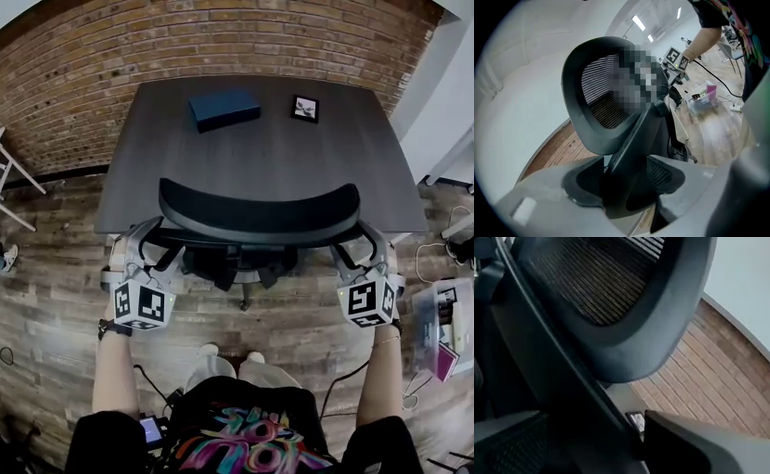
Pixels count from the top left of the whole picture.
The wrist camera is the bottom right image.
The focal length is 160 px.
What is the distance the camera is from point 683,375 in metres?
0.915

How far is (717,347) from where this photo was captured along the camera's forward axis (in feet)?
2.810

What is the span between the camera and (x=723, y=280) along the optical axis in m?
0.765

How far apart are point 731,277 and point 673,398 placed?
2.378 feet

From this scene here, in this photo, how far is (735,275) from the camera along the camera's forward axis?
740 mm

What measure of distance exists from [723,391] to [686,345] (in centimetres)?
31.8

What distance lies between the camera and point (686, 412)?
0.892 m

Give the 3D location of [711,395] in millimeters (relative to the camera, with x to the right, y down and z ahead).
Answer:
(481, 223, 852)

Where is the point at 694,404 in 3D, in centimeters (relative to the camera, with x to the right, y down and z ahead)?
(40.0, 27.1, 87.9)

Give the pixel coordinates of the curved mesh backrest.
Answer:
[616,240]

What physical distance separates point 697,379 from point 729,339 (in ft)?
0.893

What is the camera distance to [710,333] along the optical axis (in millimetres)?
872

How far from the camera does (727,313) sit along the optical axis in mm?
775

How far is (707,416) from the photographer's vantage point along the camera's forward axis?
0.851 metres
